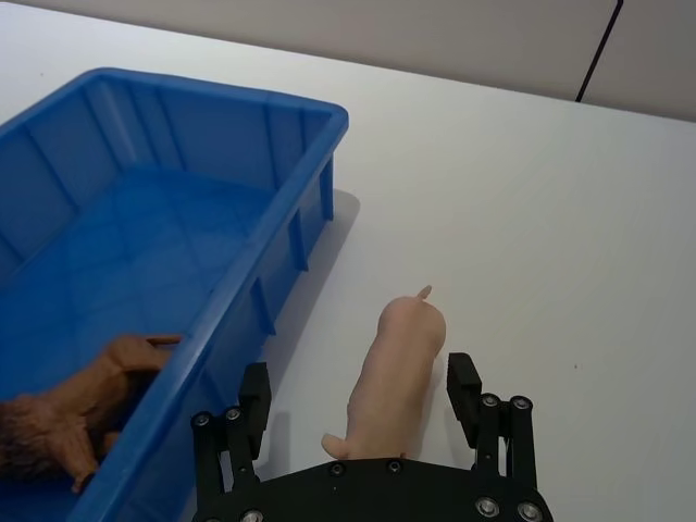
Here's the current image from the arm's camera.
Distance from camera to the surface at <29, 196>: does it exceed 200 mm? Yes or no?
Answer:
yes
Distance from camera to the surface at <447, 252>: does it exceed 500 mm? Yes or no?
Answer:
no
Distance from camera to the surface at <449, 249>: does it exceed 600 mm? Yes or no?
Answer:
no
Distance from camera to the surface at <201, 179>: does it exceed 130 mm? Yes or no?
Answer:
yes
